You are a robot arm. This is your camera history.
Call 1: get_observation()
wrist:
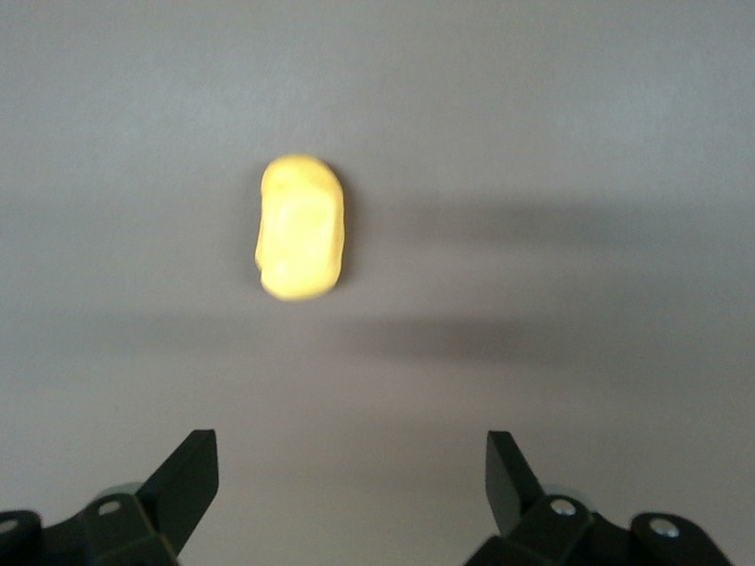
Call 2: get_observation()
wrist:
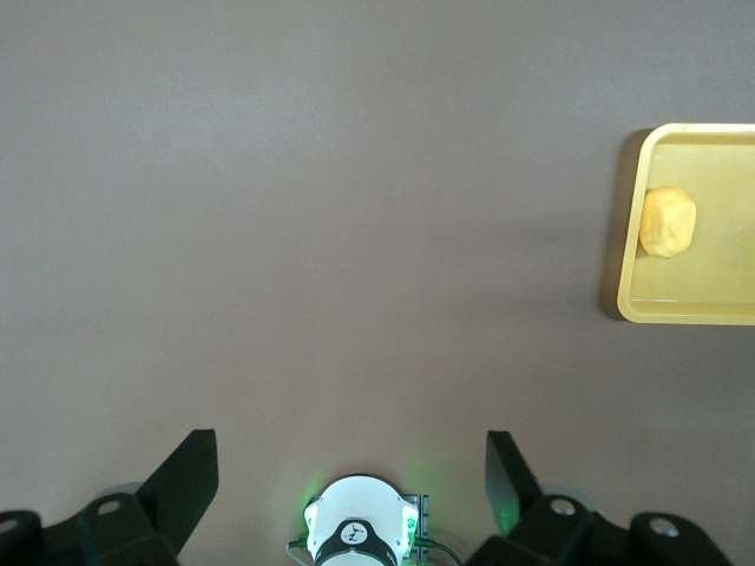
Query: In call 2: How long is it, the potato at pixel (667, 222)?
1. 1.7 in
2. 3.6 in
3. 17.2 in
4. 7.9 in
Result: 2
